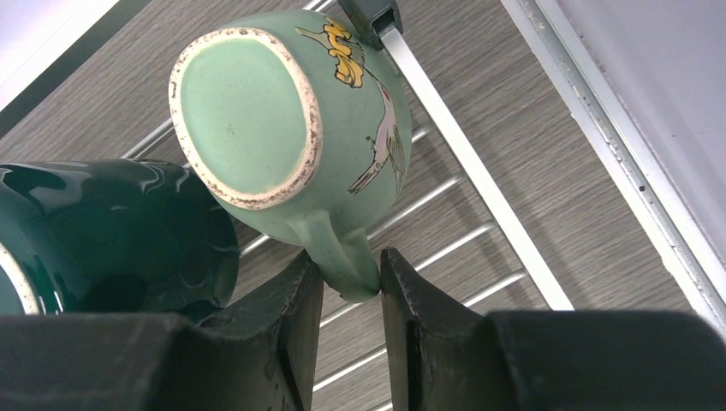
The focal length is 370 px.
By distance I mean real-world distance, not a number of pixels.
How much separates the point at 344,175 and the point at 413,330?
0.182 feet

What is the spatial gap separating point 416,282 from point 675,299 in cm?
16.4

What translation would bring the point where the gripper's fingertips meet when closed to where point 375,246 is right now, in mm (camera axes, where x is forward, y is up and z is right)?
(56, -2, 12)

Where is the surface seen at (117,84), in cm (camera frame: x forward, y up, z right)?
(22.1, 7.6, -14.5)

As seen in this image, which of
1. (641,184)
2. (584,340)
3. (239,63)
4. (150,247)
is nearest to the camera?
(584,340)

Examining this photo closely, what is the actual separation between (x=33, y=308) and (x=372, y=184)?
9.6 cm

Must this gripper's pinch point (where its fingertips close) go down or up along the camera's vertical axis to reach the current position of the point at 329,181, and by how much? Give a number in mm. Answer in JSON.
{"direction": "up", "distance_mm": 26}

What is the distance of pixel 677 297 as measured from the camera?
0.595ft

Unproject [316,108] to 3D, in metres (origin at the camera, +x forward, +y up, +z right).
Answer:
(0.100, 0.028, -0.011)

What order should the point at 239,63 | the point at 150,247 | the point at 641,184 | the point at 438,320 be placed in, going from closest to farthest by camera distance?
the point at 438,320 < the point at 239,63 < the point at 150,247 < the point at 641,184

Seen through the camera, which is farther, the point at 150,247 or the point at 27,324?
the point at 150,247

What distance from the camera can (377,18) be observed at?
121 millimetres

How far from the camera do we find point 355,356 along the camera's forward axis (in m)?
0.213

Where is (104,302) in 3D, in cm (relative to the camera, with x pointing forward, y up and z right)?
(10.5, -2.7, -7.3)

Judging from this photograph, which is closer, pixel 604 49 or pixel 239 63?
pixel 239 63

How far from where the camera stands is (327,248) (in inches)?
4.62

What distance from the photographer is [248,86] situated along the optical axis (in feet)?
0.330

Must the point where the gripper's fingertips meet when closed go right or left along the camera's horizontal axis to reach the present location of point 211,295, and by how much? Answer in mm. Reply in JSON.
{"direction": "left", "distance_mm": 60}

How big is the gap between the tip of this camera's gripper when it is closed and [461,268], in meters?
0.077

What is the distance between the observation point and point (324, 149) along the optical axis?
0.104 metres

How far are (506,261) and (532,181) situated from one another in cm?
4.4

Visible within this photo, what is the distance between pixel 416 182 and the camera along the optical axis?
198mm

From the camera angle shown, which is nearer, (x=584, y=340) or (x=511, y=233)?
(x=584, y=340)

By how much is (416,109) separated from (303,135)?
4.25 inches

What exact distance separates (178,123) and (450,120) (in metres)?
0.086

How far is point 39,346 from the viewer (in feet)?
0.105

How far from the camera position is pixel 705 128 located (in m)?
0.174
